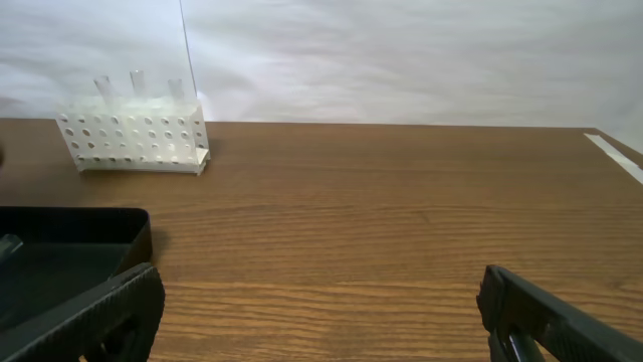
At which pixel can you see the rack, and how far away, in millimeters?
(136, 139), 439 millimeters

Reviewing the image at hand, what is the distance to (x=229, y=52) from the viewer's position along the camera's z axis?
55.4 centimetres

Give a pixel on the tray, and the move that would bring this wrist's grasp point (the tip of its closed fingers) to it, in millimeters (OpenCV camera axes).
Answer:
[70,241], offset (-260, 30, 238)

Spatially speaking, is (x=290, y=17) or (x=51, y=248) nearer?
(x=51, y=248)

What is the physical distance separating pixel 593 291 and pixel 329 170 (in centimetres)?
32.9

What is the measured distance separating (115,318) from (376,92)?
579 mm

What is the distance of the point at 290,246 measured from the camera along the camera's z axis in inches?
13.89

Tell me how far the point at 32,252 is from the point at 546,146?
742 millimetres

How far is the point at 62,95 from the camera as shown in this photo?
588 mm

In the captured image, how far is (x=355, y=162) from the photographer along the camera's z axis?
19.90 inches

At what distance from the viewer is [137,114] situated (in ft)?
1.383

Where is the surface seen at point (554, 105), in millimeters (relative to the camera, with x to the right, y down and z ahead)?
(441, -151, 617)

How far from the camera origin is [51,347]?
6.0 cm

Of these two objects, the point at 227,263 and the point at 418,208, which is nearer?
the point at 227,263

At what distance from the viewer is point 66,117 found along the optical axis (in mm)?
421

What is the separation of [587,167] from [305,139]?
45.4cm

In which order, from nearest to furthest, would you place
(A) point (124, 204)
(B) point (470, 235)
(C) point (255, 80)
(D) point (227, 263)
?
(D) point (227, 263), (B) point (470, 235), (A) point (124, 204), (C) point (255, 80)

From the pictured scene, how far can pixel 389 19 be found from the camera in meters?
0.530

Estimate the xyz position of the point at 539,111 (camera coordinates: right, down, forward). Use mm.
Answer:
(417, -141, 625)

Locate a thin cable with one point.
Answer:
(187, 50)
